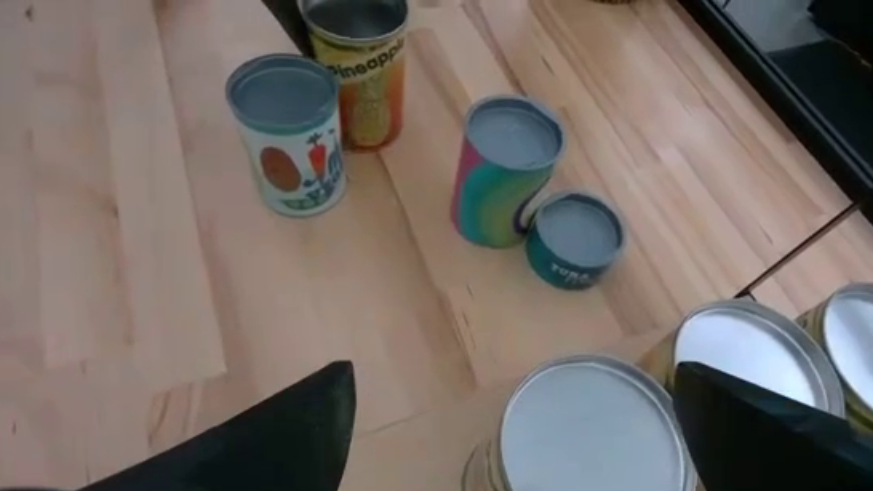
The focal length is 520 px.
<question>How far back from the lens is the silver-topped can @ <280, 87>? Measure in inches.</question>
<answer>12.5 in</answer>
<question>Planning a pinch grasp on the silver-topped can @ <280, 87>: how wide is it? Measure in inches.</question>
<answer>2.3 in</answer>
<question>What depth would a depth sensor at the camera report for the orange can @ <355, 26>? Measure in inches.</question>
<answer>13.2 in</answer>
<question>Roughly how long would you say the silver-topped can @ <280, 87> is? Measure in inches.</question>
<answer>4.0 in</answer>
